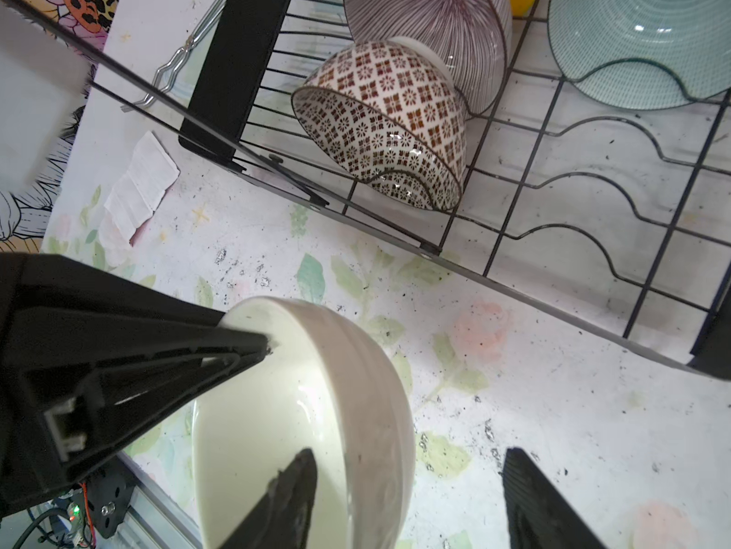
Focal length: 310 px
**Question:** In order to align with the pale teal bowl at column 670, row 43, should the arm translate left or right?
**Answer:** right

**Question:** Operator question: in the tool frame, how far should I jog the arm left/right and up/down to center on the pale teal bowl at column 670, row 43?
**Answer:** To center the pale teal bowl at column 670, row 43 on the tool axis, the gripper moves 0.163 m to the right and 0.129 m up.

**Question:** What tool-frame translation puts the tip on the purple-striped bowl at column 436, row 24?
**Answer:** I'd say 0.023 m to the right, 0.149 m up and 0.227 m forward.

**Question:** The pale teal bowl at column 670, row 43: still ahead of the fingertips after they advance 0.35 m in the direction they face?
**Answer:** No

